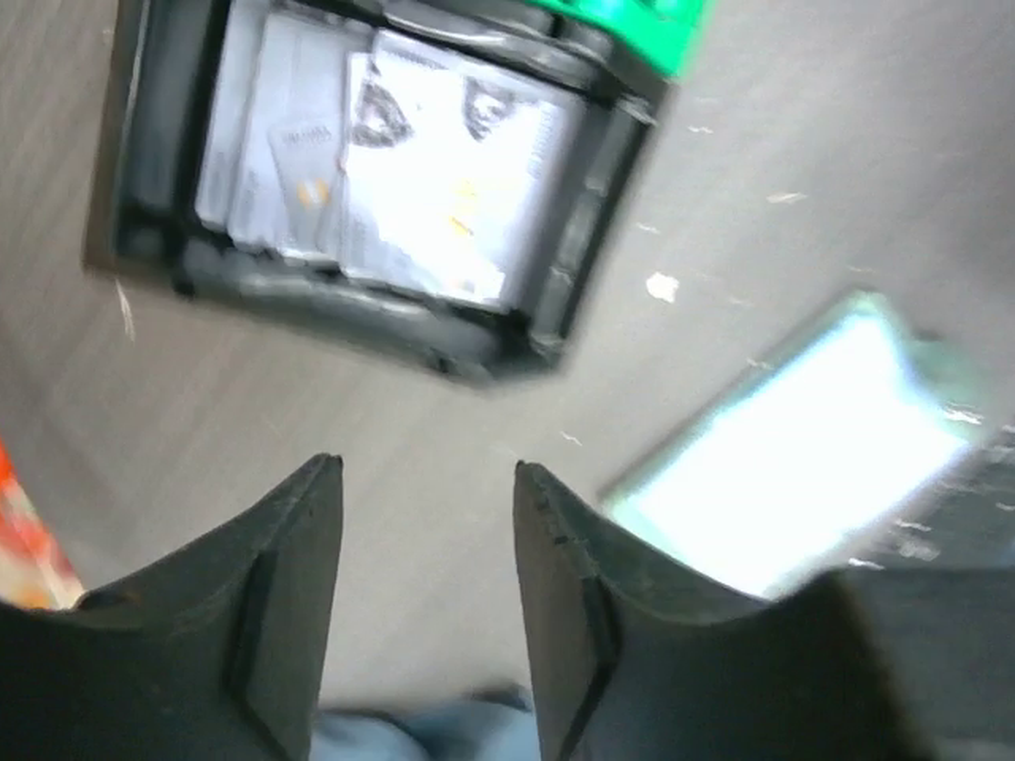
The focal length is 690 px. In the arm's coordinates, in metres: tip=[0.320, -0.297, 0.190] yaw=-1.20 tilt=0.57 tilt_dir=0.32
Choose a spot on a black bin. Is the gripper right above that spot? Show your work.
Black bin: pixel (367, 317)
Where the gripper would land: (419, 342)
Offset right in the image: about -0.021 m
Offset up in the image: about 0.008 m
Image right, in the arm's axes = (cos(yaw), sin(yaw)) = (cos(-1.20), sin(-1.20)) = (0.362, -0.932)
Image up, in the arm's axes = (-sin(yaw), cos(yaw)) = (0.932, 0.362)
Move = offset right * image right + offset up * image up = -0.021 * (0.362, -0.932) + 0.008 * (0.932, 0.362) = (0.000, 0.022) m
New position = tip + move = (0.320, -0.297) + (0.000, 0.022) = (0.320, -0.275) m
Distance to move = sqrt(0.000^2 + 0.022^2) = 0.022 m
Lined up (within 0.02 m)? 0.022 >= 0.02, so no
